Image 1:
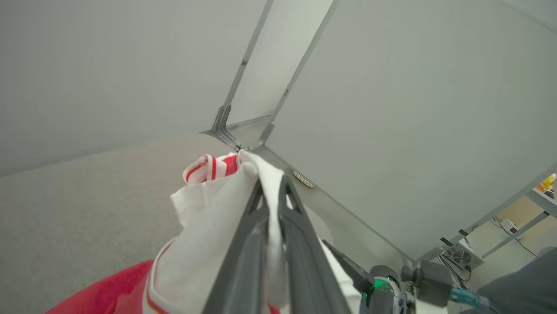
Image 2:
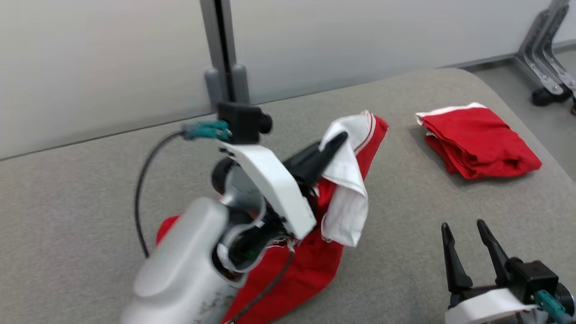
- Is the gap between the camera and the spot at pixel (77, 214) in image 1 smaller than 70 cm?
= Yes
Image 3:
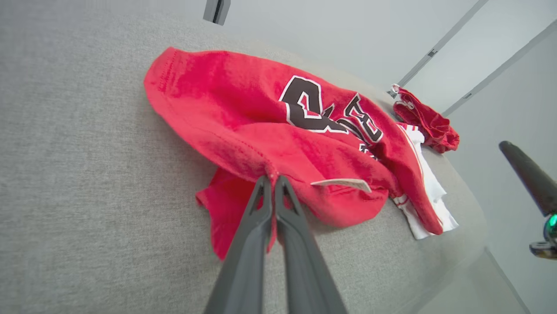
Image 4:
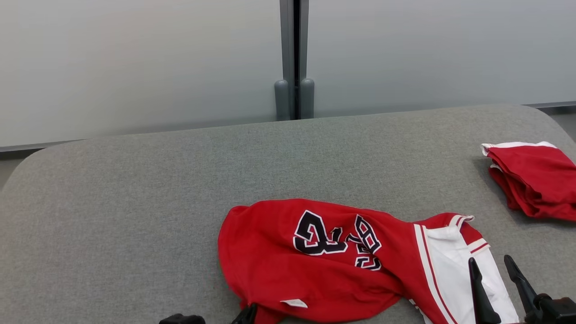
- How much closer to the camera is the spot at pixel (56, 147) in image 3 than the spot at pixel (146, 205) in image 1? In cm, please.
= 22.5
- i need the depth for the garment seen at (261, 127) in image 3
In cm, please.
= 18.2
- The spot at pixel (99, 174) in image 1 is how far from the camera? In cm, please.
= 36.0
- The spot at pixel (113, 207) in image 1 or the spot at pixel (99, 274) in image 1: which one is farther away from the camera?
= spot at pixel (113, 207) in image 1
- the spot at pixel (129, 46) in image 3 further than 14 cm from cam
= Yes
